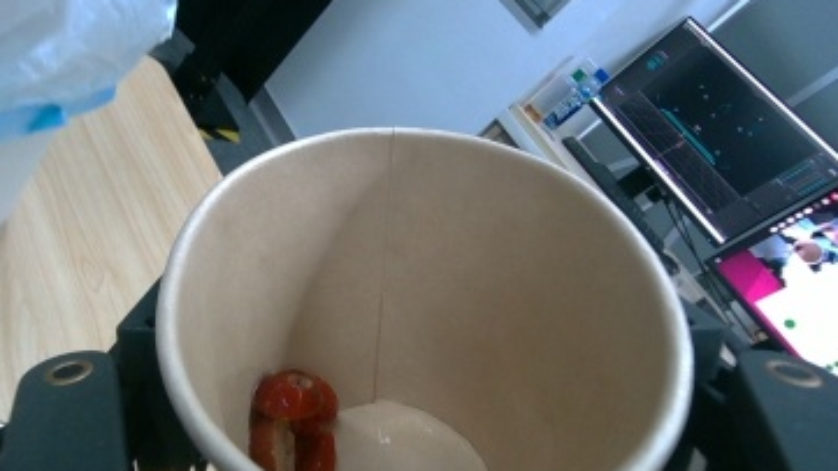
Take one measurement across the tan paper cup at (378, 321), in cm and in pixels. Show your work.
Real span: about 7.0 cm
Edges: (159, 321), (683, 321)
Span in pixels = 683 - 159 = 524 px
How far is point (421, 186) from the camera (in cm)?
10.7
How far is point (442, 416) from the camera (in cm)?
14.1
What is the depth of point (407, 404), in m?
0.147
